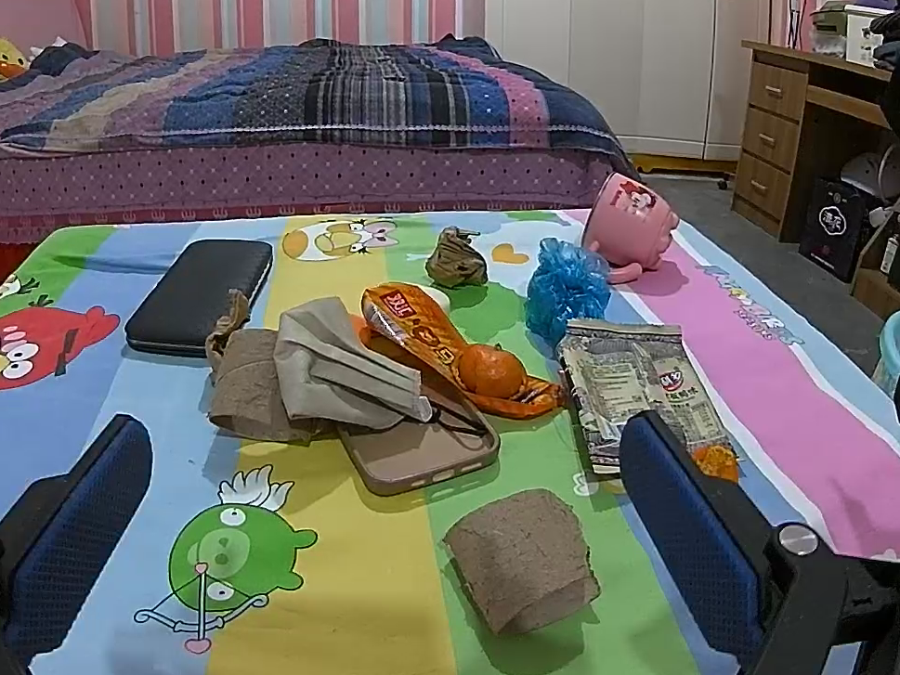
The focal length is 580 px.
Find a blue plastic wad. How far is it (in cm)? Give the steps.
Pixel: (564, 278)
Opposite edges: (528, 285), (605, 308)
Size in pixels = sqrt((605 - 528)^2 + (308 - 285)^2) = 80 px
True size: about 5.7 cm
Distance = focal length * true size / size in pixels = 580 * 5.7 / 80 = 41.3 cm
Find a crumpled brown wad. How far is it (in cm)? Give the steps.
Pixel: (457, 259)
Opposite edges: (450, 226), (458, 288)
Size in pixels = sqrt((458 - 450)^2 + (288 - 226)^2) = 63 px
True size: about 4.9 cm
Distance = focal length * true size / size in pixels = 580 * 4.9 / 63 = 45.1 cm
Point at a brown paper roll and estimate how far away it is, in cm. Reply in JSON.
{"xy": [522, 572], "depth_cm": 19.2}
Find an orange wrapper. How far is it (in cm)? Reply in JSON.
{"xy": [429, 347], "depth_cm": 35.3}
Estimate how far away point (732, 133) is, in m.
2.564
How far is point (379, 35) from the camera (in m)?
2.985
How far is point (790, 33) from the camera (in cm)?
203.0
